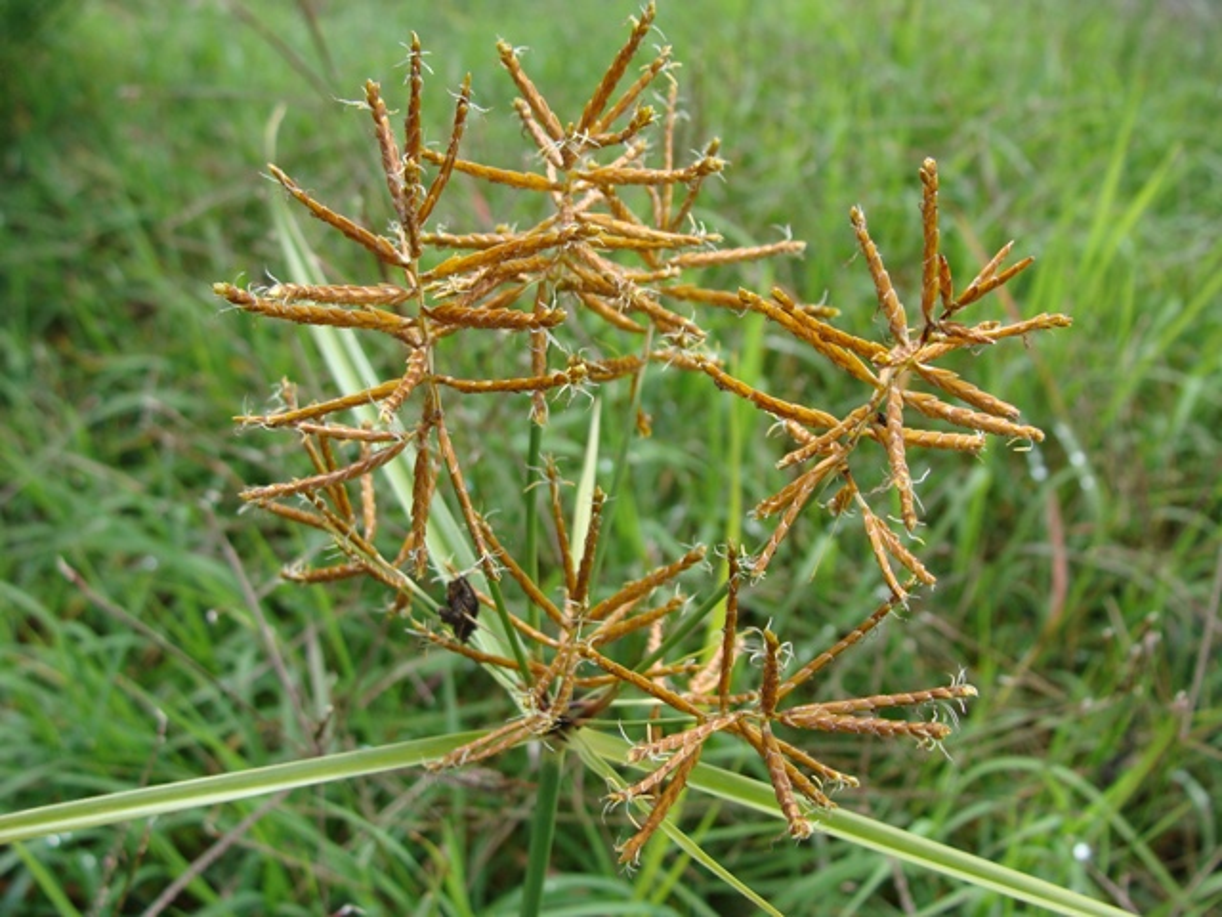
Prompt: From the image, estimate how long the brown spikelet at <323, 478> really is.
Response: 0.6 inches

Prompt: From this vantage point, how far off is the brown spikelet at <323, 478>?
Response: 6.3 inches

Prompt: Okay, the dry brown seed at <317, 312> versus the plant stem at <531, 514>: which one's closer to the camera?
Response: The dry brown seed

